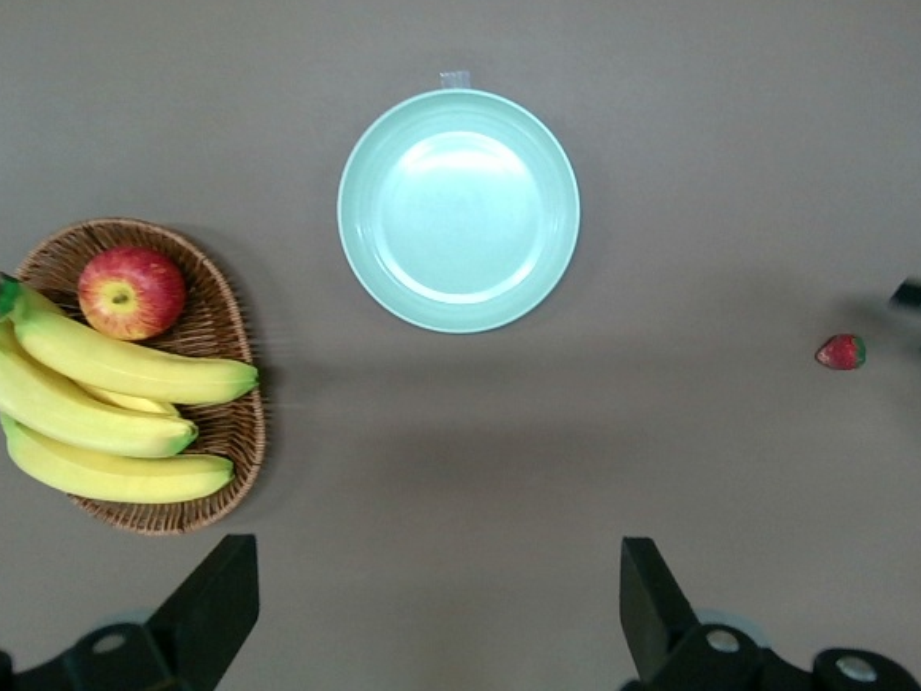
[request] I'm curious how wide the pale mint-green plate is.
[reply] 19.6 cm.
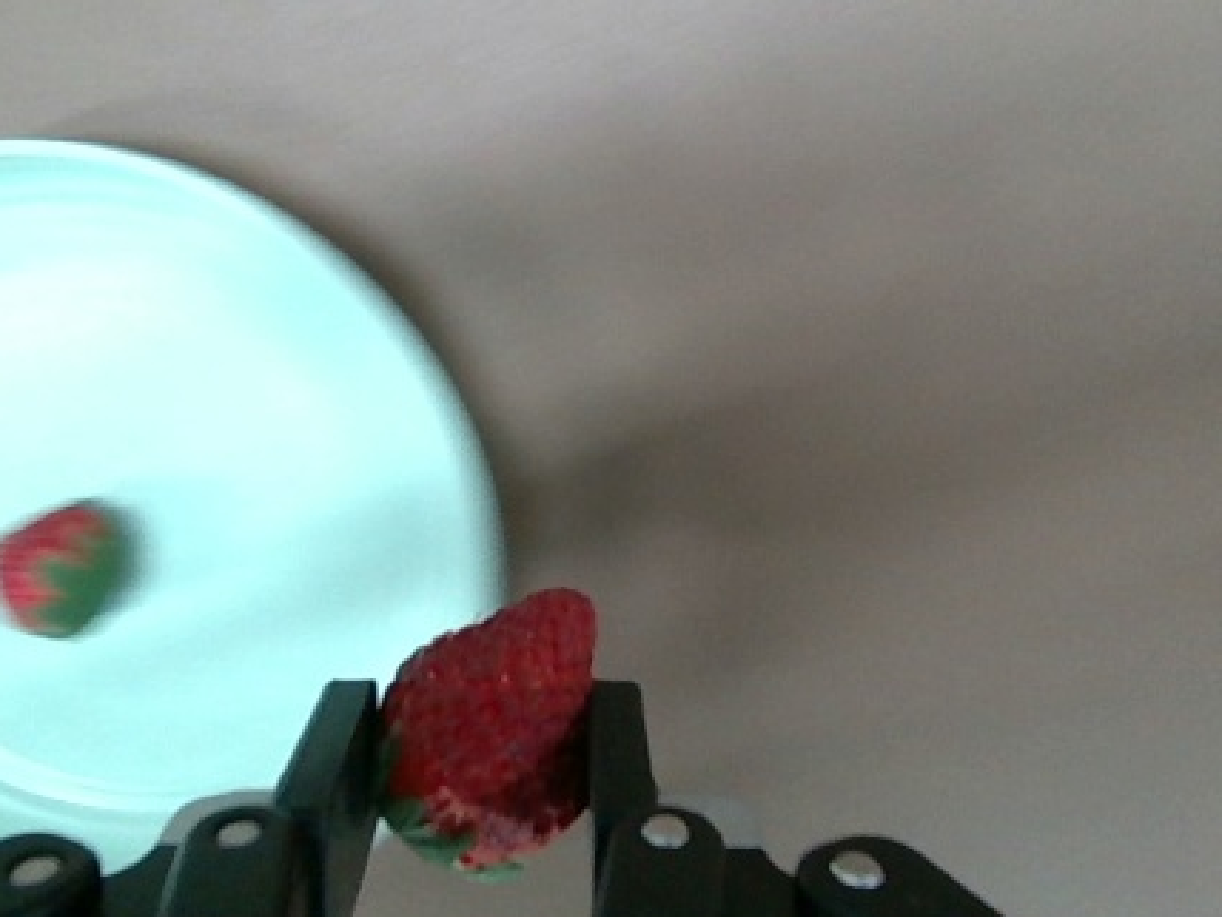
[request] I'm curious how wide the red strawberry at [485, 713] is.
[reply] 2.6 cm.
